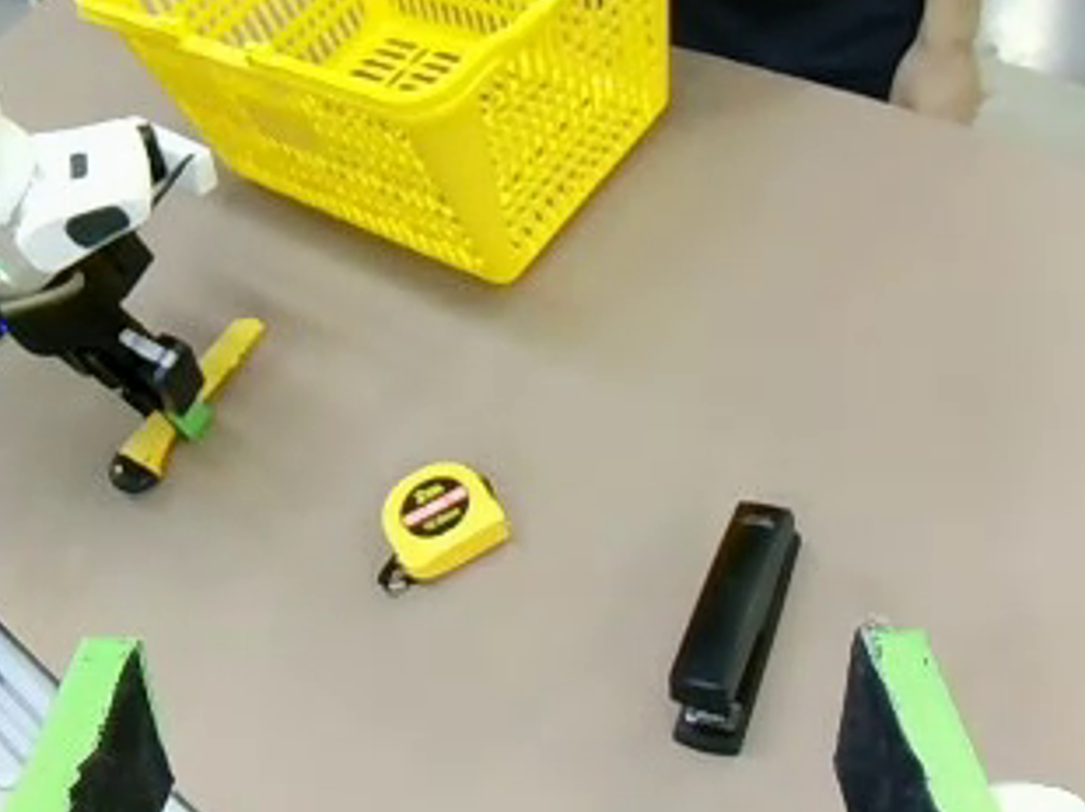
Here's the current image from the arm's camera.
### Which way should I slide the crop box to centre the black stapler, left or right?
right

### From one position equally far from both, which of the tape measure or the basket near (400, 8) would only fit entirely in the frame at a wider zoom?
the basket

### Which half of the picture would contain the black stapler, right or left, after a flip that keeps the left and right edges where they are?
right

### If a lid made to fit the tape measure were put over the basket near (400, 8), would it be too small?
yes

